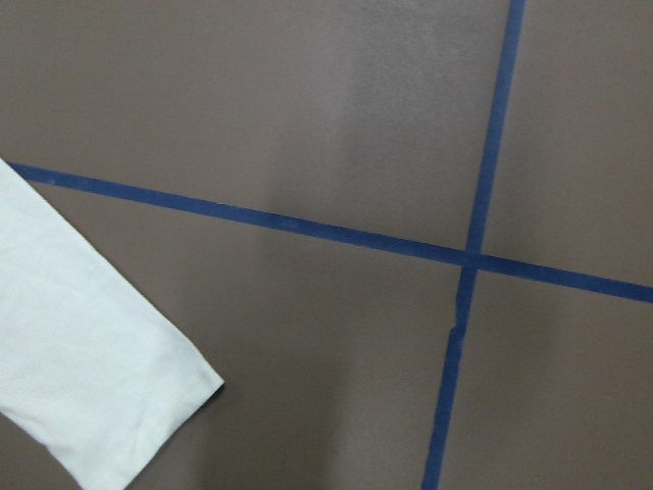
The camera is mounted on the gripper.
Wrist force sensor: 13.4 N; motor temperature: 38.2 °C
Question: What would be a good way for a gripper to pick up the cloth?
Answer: Pinch a corner gently and lift.

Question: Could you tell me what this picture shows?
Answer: A piece of white fabric lies at the left on a brownish-grey surface crossed by two dark blue lines.

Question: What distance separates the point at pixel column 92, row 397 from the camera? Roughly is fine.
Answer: The estimated depth of the point at pixel column 92, row 397 from the camera is 31cm.

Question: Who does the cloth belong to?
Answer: I can't tell from the photo who owns it.

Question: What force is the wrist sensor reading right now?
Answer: The wrist force sensor reads 13.4 N.

